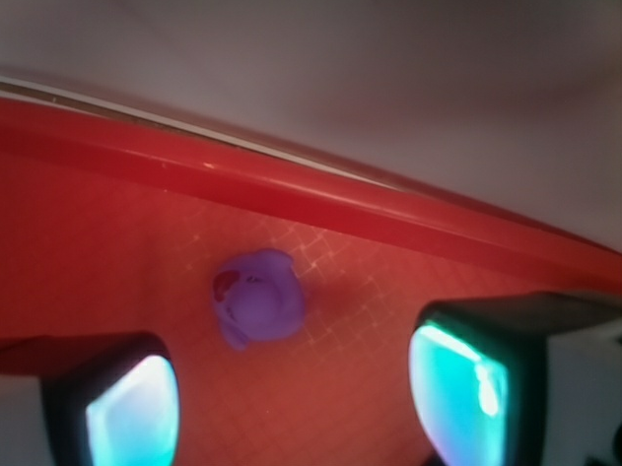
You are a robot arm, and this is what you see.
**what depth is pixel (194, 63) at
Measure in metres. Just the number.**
0.152

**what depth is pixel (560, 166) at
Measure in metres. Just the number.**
0.171

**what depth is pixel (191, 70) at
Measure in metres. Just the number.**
0.152

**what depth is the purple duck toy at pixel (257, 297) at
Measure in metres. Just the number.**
0.147

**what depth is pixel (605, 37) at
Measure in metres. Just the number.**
0.169

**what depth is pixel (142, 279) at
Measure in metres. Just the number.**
0.143

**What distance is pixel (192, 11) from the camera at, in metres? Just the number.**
0.152

